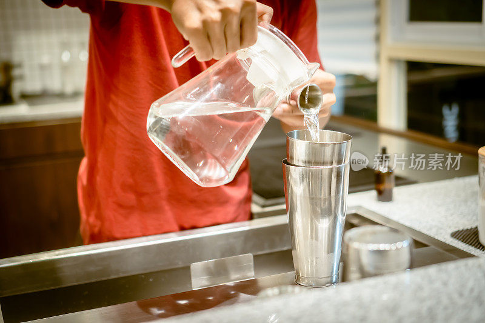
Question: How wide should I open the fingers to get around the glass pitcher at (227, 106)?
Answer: About 16.0 centimetres

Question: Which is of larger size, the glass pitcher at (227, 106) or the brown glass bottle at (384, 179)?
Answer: The glass pitcher

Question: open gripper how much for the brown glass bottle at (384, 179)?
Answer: About 3.8 centimetres

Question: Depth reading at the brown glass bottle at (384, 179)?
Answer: About 151.3 centimetres

